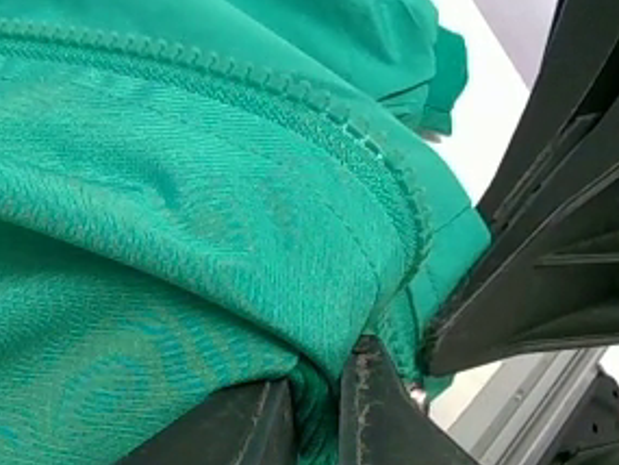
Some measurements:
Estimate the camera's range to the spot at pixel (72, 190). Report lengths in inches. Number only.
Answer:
4.5
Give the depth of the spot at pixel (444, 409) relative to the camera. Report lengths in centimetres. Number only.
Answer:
48.3
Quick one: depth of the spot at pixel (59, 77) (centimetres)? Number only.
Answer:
13.2
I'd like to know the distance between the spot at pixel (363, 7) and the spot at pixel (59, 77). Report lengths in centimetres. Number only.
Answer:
39.3
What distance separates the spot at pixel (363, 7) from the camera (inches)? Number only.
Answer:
19.8
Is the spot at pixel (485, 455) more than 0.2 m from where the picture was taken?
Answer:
yes
